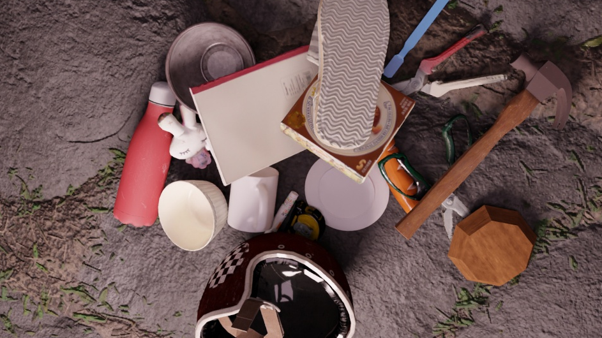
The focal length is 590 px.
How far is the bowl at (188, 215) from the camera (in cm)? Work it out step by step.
Opposite edges: (192, 180), (192, 251)
Physical span ≈ 11.7 cm
Span in pixels = 251 - 180 = 71 px
Distance = focal length · physical span / span in pixels = 590 · 11.7 / 71 = 97.2 cm
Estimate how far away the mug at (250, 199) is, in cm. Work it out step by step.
Opposite edges: (261, 169), (261, 232)
Physical span ≈ 9.9 cm
Span in pixels = 232 - 169 = 63 px
Distance = focal length · physical span / span in pixels = 590 · 9.9 / 63 = 92.7 cm
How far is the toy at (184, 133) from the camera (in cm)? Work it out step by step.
Opposite edges: (180, 105), (205, 167)
Physical span ≈ 11.0 cm
Span in pixels = √((205 - 180)² + (167 - 105)²) = 67 px
Distance = focal length · physical span / span in pixels = 590 · 11.0 / 67 = 96.9 cm
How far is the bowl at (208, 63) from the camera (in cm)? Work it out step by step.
Opposite edges: (169, 86), (238, 32)
Physical span ≈ 13.8 cm
Span in pixels = √((238 - 169)² + (86 - 32)²) = 88 px
Distance = focal length · physical span / span in pixels = 590 · 13.8 / 88 = 92.5 cm
